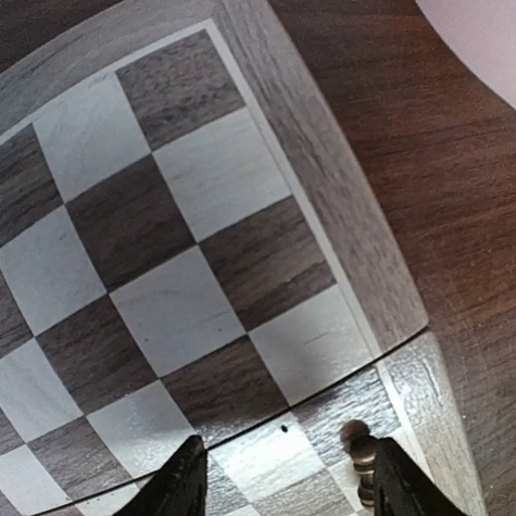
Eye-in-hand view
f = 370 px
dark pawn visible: Yes.
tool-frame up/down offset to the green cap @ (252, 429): Green cap not found.
